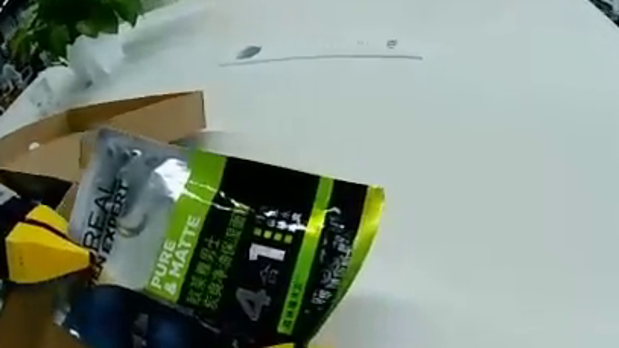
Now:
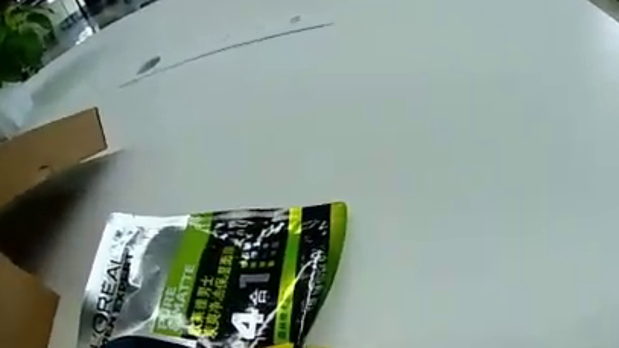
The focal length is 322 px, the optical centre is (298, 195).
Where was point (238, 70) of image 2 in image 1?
[333, 83]
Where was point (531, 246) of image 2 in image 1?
[528, 303]
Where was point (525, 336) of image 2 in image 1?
out of view
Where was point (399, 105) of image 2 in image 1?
[463, 156]
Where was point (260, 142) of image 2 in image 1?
[344, 159]
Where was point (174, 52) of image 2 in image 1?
[274, 45]
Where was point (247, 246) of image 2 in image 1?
moved
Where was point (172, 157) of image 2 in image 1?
[266, 151]
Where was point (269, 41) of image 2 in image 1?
[365, 60]
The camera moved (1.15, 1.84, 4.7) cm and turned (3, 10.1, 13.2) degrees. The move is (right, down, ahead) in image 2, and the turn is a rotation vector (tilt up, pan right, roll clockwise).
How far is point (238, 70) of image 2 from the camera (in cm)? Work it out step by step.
In image 1: (333, 83)
Lens distortion: too large to triangulate
Estimated depth ~ 29.9 cm
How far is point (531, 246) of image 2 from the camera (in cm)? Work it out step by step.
In image 1: (528, 303)
Lens distortion: too large to triangulate
Estimated depth ~ 12.5 cm
